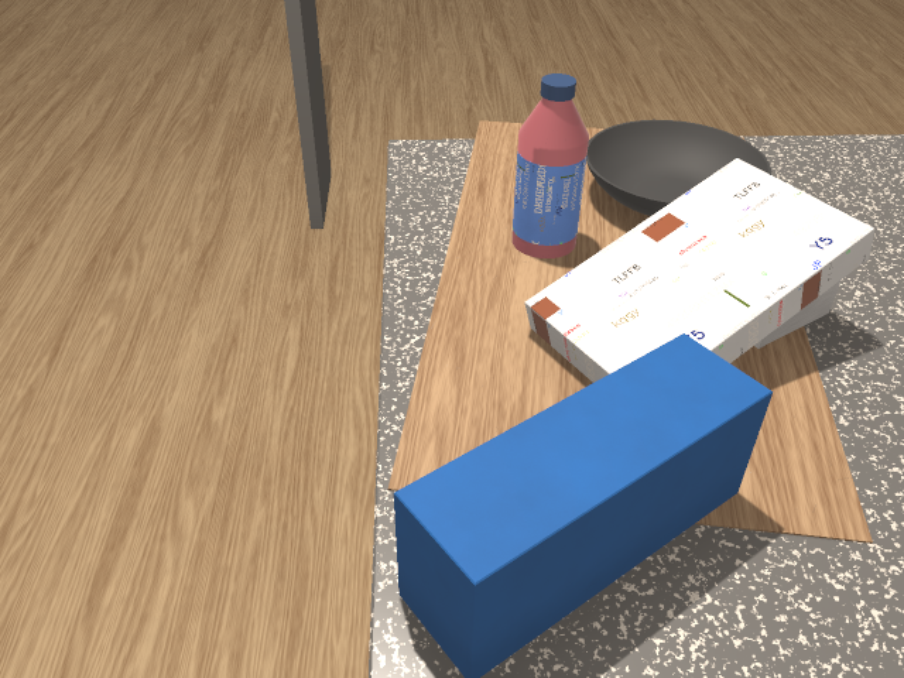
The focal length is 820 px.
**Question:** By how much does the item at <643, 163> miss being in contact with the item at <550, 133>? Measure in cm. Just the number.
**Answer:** 4.0

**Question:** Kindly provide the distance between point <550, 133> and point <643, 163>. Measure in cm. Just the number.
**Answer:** 24.3

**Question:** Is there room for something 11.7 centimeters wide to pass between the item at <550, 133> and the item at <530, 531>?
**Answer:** yes

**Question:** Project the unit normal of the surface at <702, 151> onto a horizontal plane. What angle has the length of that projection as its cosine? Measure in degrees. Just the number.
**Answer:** 44

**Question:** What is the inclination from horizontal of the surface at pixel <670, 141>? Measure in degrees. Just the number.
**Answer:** 50

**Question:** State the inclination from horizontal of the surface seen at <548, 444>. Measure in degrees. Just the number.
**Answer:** 0

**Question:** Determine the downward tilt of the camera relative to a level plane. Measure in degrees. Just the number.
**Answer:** 39

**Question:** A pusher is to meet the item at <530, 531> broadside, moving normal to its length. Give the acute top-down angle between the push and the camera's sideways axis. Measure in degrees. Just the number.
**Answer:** 53

